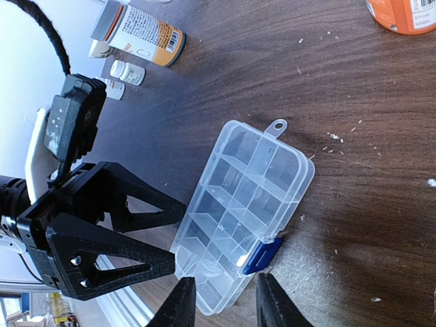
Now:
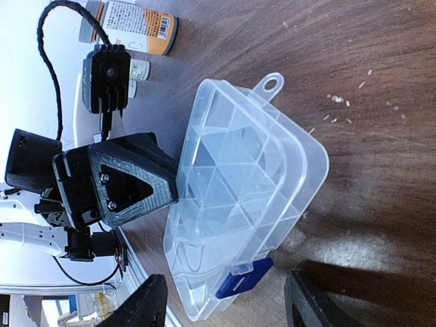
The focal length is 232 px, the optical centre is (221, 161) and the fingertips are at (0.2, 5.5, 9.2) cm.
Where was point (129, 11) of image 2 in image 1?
[145, 19]
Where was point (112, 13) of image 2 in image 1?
[129, 17]
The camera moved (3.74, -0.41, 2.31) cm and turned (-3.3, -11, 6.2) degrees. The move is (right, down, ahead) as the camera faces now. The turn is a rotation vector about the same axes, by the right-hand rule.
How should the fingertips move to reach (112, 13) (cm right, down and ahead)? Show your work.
Match in image 1: (129, 17)
Lens distortion: too large to triangulate
Depth by eye ≈ 18.7 cm
Right of the camera ≈ -11.3 cm
Down from the camera ≈ -15.4 cm
From the fingertips = (right, down, depth) - fingertips = (-11.3, -15.4, 18.7) - (0.2, 5.5, 9.2) = (-11.5, -20.9, 9.5) cm
Between the fingers? no
